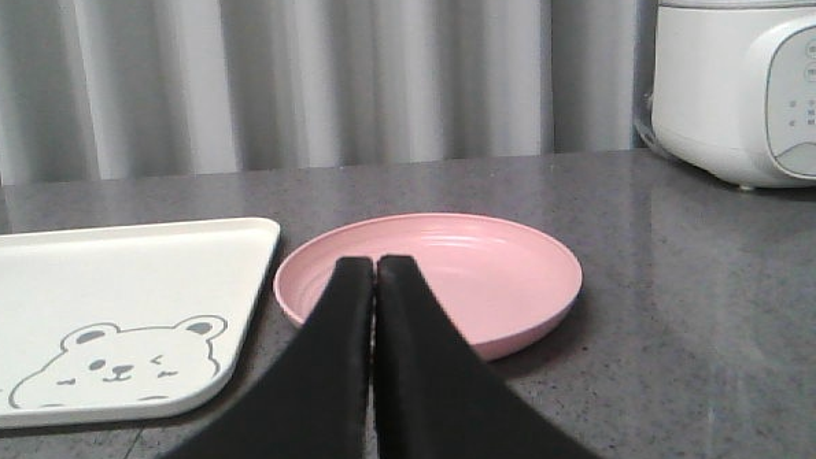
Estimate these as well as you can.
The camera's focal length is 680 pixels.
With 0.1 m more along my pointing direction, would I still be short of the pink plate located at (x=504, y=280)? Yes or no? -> Yes
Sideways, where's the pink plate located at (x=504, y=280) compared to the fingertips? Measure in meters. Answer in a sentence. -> It comes to 0.088 m right.
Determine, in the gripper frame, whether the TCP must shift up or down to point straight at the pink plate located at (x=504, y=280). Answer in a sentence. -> It's down.
